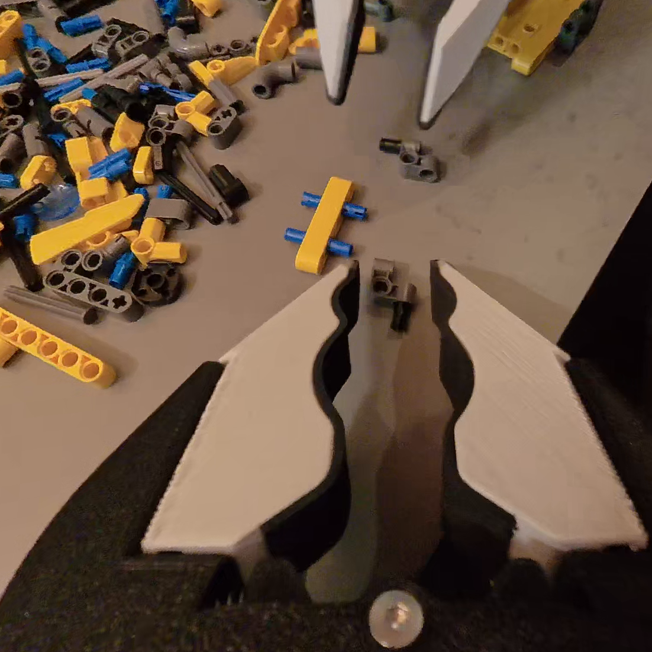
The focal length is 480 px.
Who's farther from the camera here, the surface at (22,155) or the surface at (651,503)? The surface at (22,155)
If I'm looking through this camera, how far away is the surface at (433,527)? Report lengths in cm. 13 cm
For this photo, is the surface at (649,287) or the surface at (522,389) closer to the camera? The surface at (522,389)
